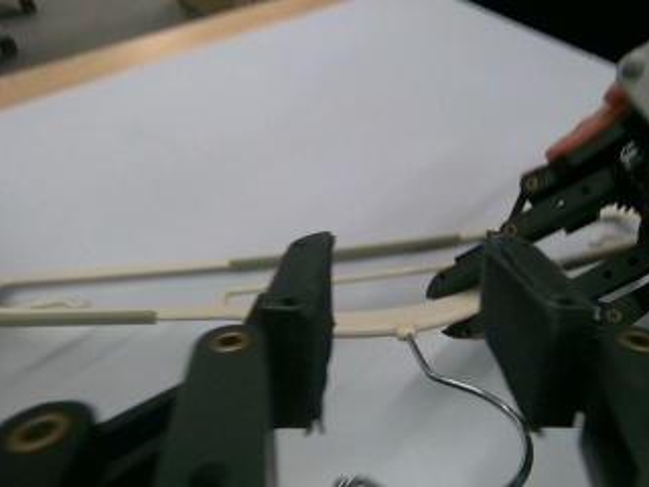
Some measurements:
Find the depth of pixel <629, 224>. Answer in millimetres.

Around 296 mm.

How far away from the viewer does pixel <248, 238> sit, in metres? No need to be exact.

Depth: 0.29 m.

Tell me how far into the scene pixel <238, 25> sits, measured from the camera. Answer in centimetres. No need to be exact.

About 53 cm.

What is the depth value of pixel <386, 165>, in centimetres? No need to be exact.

I'd estimate 34 cm.

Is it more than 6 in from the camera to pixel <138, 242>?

Yep.

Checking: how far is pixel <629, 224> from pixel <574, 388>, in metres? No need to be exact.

Somewhere around 0.29 m.

